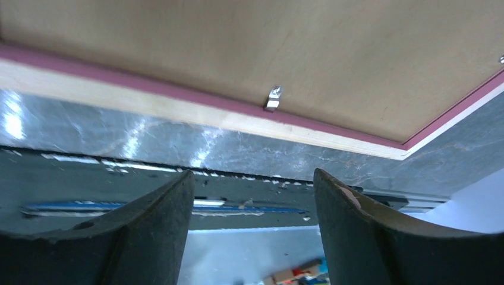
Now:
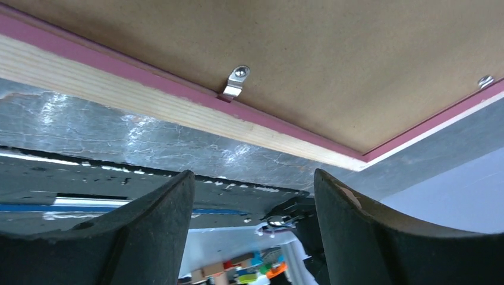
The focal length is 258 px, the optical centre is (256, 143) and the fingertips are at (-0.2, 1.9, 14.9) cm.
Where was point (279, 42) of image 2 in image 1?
[299, 66]
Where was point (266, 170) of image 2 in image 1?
[314, 167]
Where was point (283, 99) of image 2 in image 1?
[312, 104]
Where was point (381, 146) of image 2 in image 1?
[418, 134]
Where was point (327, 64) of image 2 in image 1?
[339, 74]
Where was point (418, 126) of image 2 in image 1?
[450, 110]
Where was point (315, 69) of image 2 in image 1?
[330, 79]
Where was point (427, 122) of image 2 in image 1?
[458, 105]
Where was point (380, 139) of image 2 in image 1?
[415, 128]
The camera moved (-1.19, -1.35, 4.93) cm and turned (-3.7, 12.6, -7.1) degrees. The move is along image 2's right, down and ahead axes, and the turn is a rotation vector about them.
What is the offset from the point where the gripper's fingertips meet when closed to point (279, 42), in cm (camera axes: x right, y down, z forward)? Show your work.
Same point in image 1: (299, 66)
Lens distortion: small
With the camera's turn undone = (299, 66) rotated by (3.7, -12.6, 7.1) degrees = (253, 51)
Parallax in x = 253 − 279 = -26 px
Pixels from centre = 253 − 256 = -3 px
Depth = (focal length × move right − pixels from centre × move ahead) / parallax = (258 × (-1.19) − (-3) × 4.93) / (-26) = (-307.02 − (-14.79)) / (-26) = -292.23 / (-26) = 11.2 cm
Right of the camera = (x − centre x) × depth / focal length = (279 − 256) × 11.2 / 258 = 1.0 cm
Down from the camera = (y − centre y) × depth / focal length = (42 − 143) × 11.2 / 258 = -4.4 cm
Offset = (right, down, depth) − fingertips = (1.0, -4.4, 11.2) − (-0.2, 1.9, 14.9) = (1.2, -6.3, -3.7) cm
Between the fingers? no
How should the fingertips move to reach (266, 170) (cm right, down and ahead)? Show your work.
Same point in image 1: (314, 167)
Lens distortion: small
With the camera's turn undone = (314, 167) rotated by (3.7, -12.6, 7.1) degrees = (254, 153)
Parallax in y = 153 − 170 = -17 px
Pixels from centre = 153 − 143 = 10 px
Depth = (focal length × move down − pixels from centre × move ahead) / parallax = (258 × (-1.35) − 10 × 4.93) / (-17) = (-348.3 − 49.3) / (-17) = -397.6 / (-17) = 23.4 cm
Right of the camera = (x − centre x) × depth / focal length = (266 − 256) × 23.4 / 258 = 0.9 cm
Down from the camera = (y − centre y) × depth / focal length = (170 − 143) × 23.4 / 258 = 2.4 cm
Offset = (right, down, depth) − fingertips = (0.9, 2.4, 23.4) − (-0.2, 1.9, 14.9) = (1.1, 0.5, 8.5) cm
Between the fingers? no
